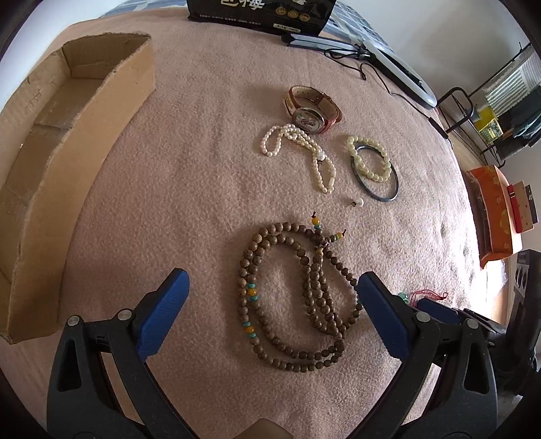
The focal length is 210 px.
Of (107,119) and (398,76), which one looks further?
(398,76)

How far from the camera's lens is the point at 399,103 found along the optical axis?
0.304 metres

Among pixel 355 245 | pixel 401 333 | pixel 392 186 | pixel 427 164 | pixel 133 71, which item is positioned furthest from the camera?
pixel 427 164

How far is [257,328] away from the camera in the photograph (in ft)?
0.422

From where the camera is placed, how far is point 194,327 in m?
0.118

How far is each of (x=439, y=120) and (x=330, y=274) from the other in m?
0.563

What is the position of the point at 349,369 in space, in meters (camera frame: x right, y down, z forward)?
(0.069, 0.139, 0.136)

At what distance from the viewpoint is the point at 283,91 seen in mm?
209

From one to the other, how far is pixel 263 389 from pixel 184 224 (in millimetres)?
138

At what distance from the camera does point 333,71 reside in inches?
10.38

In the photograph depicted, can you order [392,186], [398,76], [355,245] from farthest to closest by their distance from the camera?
[398,76]
[392,186]
[355,245]

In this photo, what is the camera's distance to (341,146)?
206 mm

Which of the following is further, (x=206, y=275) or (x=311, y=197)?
(x=311, y=197)

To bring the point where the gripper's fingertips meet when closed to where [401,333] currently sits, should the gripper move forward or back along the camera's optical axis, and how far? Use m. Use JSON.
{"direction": "back", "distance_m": 0.069}

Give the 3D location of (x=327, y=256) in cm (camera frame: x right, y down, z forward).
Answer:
(4.4, 3.5, 15.9)

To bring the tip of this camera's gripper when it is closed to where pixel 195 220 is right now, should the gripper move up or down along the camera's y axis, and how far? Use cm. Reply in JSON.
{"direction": "up", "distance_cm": 3.0}

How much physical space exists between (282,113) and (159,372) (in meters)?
0.252

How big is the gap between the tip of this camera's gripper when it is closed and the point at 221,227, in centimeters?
4.5

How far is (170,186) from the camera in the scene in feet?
0.467

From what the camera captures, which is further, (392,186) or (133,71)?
(392,186)

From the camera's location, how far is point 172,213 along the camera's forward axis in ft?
0.450

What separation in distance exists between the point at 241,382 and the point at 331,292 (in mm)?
100

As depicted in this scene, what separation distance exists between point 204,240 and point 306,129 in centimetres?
14.3

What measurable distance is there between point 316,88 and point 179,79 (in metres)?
0.166

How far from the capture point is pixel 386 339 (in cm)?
7.2

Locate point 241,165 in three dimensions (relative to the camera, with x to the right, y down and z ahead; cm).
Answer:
(-2.3, -3.8, 16.4)

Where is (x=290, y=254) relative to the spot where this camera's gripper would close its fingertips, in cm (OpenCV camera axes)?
(1.4, -0.4, 2.2)
